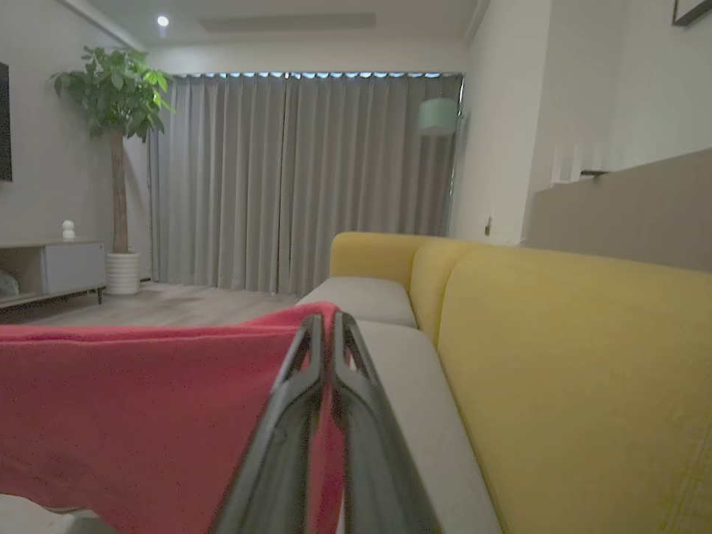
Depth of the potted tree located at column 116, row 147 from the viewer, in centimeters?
Around 283.8 centimeters.
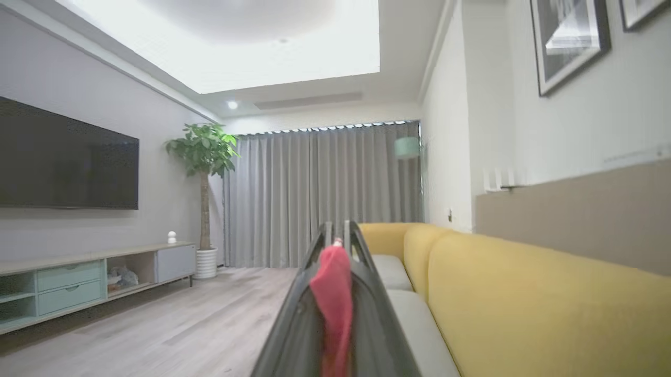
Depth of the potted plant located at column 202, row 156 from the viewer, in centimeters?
Around 303.5 centimeters.
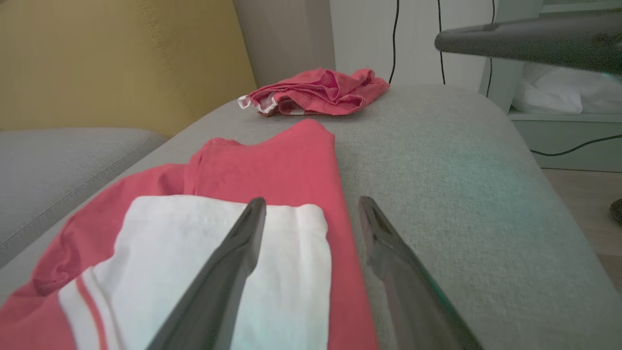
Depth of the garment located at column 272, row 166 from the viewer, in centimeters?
Around 17.2 centimeters.
